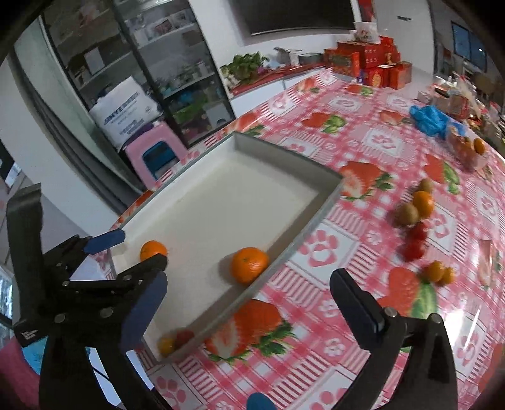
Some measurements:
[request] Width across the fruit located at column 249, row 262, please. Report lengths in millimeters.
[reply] 37 millimeters
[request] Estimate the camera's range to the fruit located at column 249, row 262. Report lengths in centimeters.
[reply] 17.7 centimeters
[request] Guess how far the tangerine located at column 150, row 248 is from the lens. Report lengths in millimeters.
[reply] 218 millimeters
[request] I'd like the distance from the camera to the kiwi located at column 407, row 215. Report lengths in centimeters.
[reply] 16.8 centimeters
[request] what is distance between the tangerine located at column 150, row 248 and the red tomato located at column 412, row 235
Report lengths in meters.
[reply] 0.324 meters
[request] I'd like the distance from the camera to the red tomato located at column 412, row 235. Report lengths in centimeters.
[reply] 16.8 centimeters
